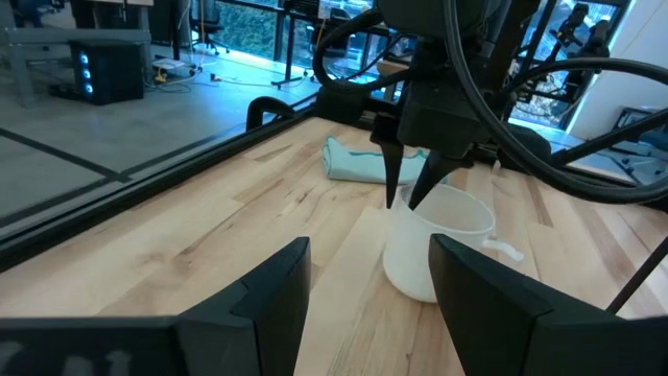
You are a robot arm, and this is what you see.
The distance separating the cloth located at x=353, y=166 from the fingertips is 0.429 m.
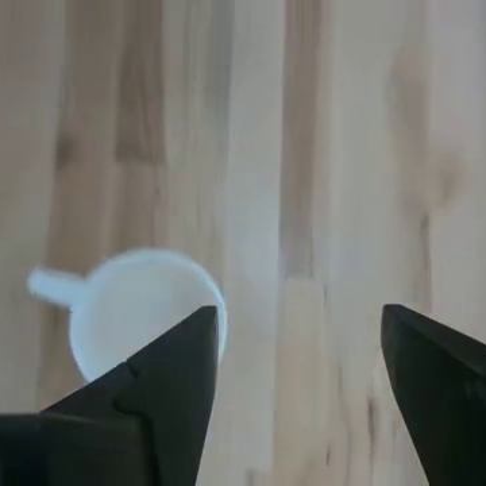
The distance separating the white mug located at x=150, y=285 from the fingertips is 0.155 m.
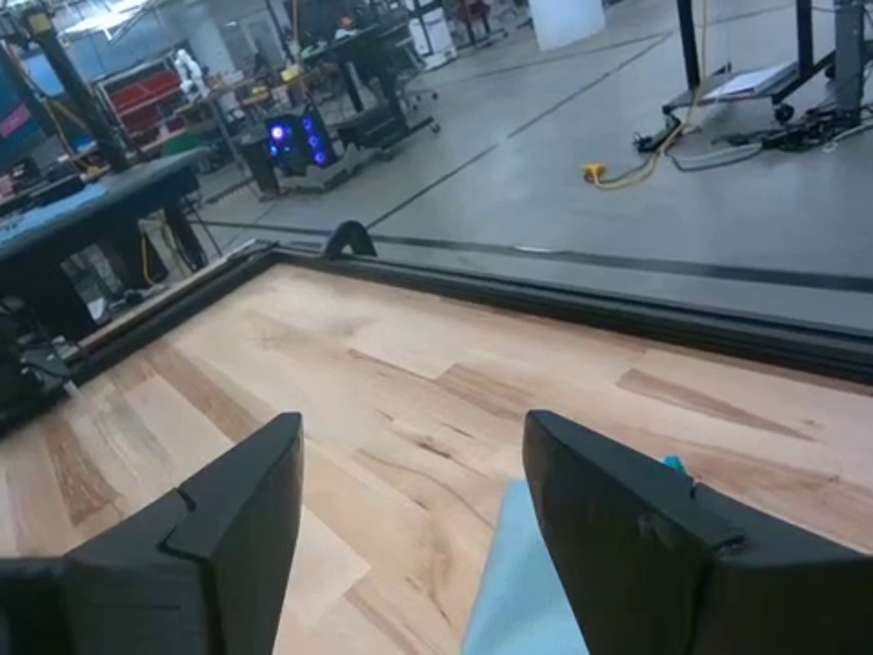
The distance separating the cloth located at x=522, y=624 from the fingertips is 0.176 m.
